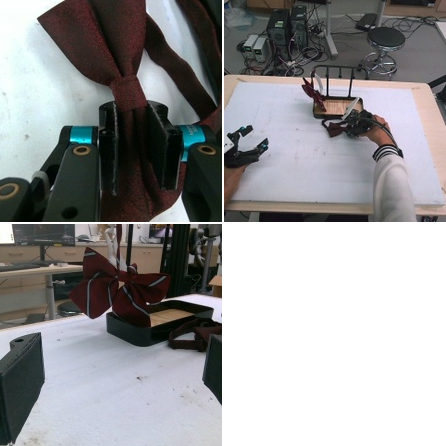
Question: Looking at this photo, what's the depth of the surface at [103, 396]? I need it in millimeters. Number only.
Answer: 213

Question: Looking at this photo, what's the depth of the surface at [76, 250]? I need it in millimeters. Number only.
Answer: 2622

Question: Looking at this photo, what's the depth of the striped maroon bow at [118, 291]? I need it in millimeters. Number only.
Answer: 331

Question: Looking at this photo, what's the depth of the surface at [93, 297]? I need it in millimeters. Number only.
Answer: 340

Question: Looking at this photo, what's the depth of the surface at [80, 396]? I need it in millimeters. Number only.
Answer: 213

